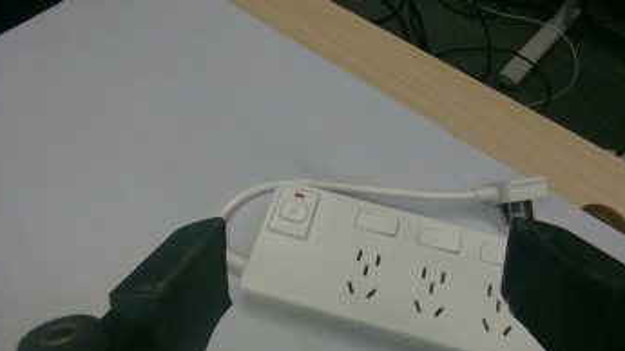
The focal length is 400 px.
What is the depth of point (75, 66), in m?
0.36
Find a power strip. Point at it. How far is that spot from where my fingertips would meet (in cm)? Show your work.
Where the fingertips would meet: pixel (360, 239), depth ≈ 11.2 cm
Power strip: pixel (390, 272), depth ≈ 25.9 cm
Ahead = object depth − fingertip depth = 25.9 − 11.2 = 14.7 cm
Right of the fingertips ≈ 3.1 cm
Down from the fingertips ≈ 3.0 cm
Total distance = √(ahead² + right² + down²) = √(14.7² + 3.1² + 3.0²) = 15.3 cm
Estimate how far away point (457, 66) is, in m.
1.27
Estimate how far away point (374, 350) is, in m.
0.26
